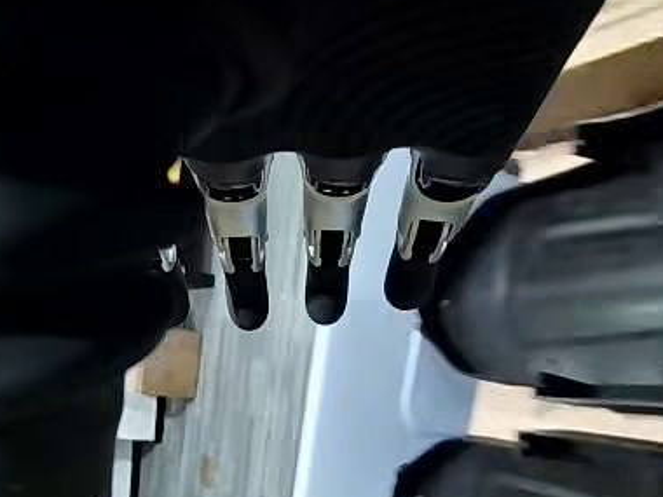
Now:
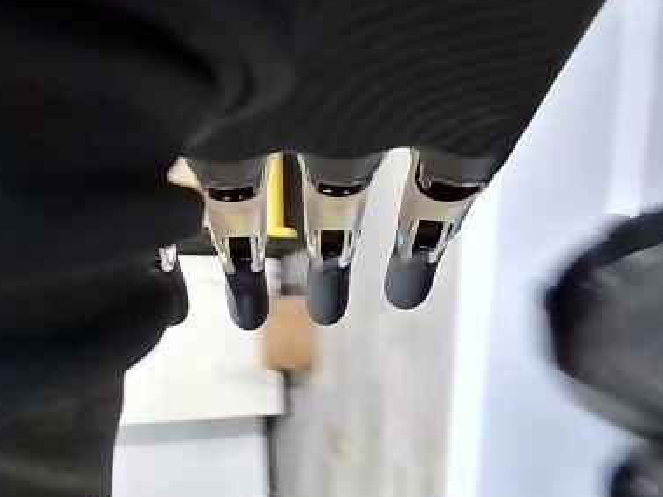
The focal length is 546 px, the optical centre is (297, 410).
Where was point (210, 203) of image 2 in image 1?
on the gripper
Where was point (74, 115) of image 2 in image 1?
on the gripper
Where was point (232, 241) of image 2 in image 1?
on the gripper
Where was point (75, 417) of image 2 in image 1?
on the gripper
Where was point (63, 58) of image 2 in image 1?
on the gripper
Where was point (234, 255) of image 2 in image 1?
on the gripper
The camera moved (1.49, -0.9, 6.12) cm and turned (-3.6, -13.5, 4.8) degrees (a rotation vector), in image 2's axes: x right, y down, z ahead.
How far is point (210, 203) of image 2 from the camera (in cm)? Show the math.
Match in image 1: it moves with the camera, so can't triangulate
Depth by eye: about 12.7 cm
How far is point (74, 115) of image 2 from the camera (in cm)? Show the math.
Match in image 1: it moves with the camera, so can't triangulate
Depth by eye: about 4.6 cm
